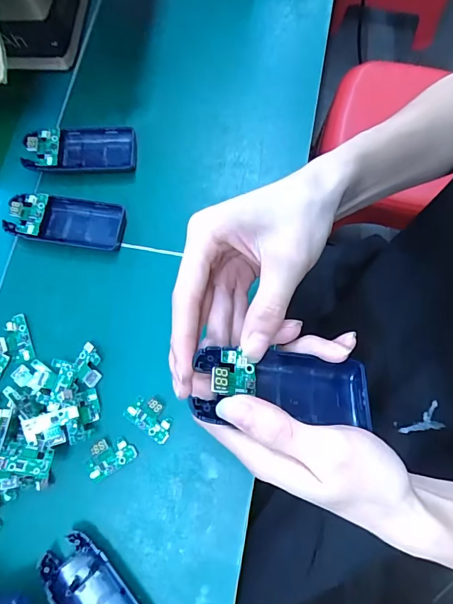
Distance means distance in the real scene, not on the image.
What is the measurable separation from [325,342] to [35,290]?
0.25m

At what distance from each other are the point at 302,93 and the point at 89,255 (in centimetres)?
26.4

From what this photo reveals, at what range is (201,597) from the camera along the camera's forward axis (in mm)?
294

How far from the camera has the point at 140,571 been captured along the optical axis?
0.30 metres

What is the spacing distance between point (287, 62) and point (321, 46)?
0.138 ft

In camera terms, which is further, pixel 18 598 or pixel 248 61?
pixel 248 61

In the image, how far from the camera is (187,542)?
304 millimetres

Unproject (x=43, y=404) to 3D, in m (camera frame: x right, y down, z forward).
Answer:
(-0.145, 0.081, 0.316)

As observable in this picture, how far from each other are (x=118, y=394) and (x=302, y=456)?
185 millimetres

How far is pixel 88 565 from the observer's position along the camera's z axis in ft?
0.97

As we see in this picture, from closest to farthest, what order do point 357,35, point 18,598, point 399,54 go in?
point 18,598 < point 357,35 < point 399,54

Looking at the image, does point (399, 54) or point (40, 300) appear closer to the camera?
point (40, 300)

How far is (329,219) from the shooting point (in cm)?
23.3

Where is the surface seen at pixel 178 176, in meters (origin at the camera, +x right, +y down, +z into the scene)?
(-0.046, -0.120, 0.383)

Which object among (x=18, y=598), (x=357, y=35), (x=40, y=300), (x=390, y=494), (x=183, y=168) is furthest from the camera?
(x=357, y=35)

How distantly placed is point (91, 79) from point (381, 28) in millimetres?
1192

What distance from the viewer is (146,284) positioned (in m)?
0.36

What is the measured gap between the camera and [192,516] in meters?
0.31

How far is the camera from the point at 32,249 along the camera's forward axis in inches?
13.79

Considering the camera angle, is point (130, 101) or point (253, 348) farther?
point (130, 101)

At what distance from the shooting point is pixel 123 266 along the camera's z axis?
0.36 m

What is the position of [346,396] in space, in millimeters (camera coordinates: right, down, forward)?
(72, 56, 238)

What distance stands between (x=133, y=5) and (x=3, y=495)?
480mm
